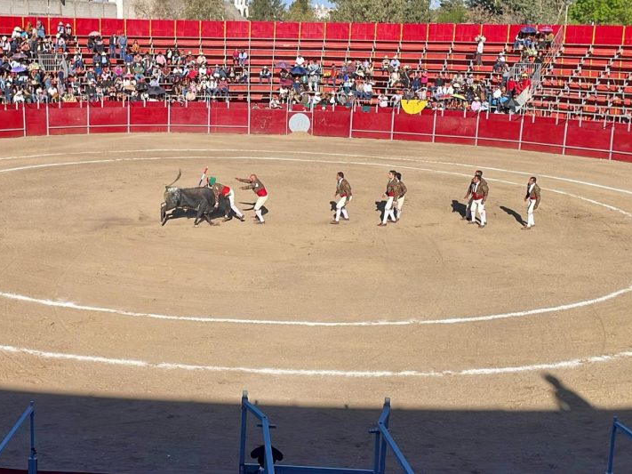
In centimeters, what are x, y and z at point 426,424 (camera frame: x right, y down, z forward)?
(165, 280, 1269)

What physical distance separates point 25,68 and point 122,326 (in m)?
34.9

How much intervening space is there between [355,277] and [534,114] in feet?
98.1

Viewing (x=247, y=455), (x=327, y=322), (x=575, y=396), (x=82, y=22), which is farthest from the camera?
(x=82, y=22)

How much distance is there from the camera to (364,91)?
164ft

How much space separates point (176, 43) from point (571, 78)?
24.5 m

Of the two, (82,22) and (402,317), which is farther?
(82,22)

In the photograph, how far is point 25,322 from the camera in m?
16.4

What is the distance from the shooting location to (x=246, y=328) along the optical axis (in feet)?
54.0

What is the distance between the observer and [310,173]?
3319 centimetres

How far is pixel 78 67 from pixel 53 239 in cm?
3024

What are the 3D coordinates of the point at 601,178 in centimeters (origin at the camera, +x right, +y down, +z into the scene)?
(1150, -236, 3427)

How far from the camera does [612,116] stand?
1706 inches

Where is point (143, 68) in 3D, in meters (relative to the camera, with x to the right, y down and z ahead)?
(-10.27, -10.06, 50.37)

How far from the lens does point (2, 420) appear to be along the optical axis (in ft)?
40.2

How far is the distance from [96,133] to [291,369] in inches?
1237

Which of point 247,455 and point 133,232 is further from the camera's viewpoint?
point 133,232

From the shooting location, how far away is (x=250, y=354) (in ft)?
49.8

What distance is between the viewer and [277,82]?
172 ft

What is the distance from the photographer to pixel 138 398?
13.2 m

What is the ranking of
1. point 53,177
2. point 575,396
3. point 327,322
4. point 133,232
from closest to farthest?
point 575,396, point 327,322, point 133,232, point 53,177

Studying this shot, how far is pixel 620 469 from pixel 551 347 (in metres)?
4.77

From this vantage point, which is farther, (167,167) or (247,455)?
(167,167)
